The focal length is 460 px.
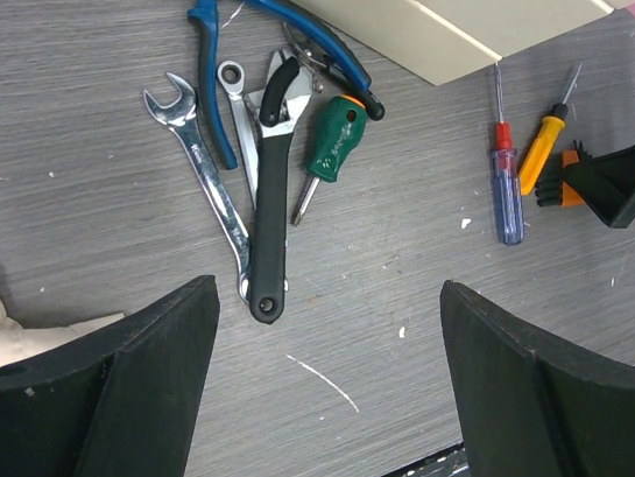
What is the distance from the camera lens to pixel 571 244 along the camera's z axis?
420 mm

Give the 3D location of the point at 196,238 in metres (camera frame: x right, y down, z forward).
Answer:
(-0.084, 0.000, 0.320)

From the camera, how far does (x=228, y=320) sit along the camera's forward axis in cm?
33.1

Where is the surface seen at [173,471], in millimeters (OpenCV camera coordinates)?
(-34, 56, 110)

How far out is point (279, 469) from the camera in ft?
1.153

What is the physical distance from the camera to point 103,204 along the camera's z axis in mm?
301

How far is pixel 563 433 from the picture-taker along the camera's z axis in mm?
69

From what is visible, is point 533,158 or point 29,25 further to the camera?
point 533,158

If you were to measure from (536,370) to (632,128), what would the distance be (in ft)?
1.520

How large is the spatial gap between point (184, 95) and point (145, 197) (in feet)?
0.241

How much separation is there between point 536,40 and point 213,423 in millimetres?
329

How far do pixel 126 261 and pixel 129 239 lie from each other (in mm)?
15

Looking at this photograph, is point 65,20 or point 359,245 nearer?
point 65,20

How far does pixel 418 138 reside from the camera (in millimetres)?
364

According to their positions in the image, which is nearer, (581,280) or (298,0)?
(298,0)

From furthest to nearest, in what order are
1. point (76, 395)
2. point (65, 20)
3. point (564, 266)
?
point (564, 266) > point (65, 20) > point (76, 395)

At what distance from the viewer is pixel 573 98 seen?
40.8 centimetres

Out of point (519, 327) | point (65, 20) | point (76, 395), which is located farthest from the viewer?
point (65, 20)

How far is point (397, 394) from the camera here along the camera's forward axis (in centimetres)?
37.7

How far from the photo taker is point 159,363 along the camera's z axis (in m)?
0.101

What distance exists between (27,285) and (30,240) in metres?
0.028

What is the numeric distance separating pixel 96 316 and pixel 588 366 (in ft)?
0.982

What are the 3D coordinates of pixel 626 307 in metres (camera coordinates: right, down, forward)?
(0.313, 0.070, 0.448)
